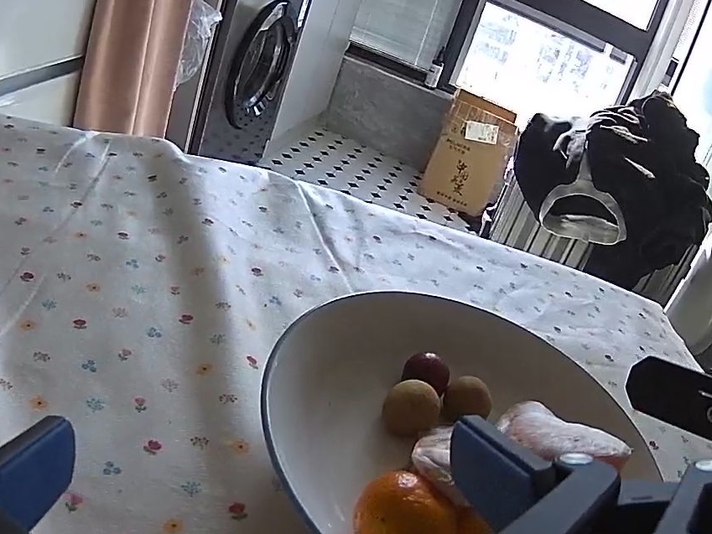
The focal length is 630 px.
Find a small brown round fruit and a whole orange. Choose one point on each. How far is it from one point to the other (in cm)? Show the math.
Small brown round fruit: pixel (408, 406), depth ~ 28.2 cm
Whole orange: pixel (404, 523), depth ~ 20.7 cm
Gap in the image plane ~ 3.3 cm
Depth gap = 28.2 - 20.7 = 7.5 cm
Distance = sqrt(gap in the image plane**2 + depth gap**2) = sqrt(3.3**2 + 7.5**2) = 8.2 cm
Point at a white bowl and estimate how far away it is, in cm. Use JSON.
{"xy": [330, 372], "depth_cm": 28.9}
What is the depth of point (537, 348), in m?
0.33
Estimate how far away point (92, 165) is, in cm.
43.8
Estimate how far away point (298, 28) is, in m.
2.02
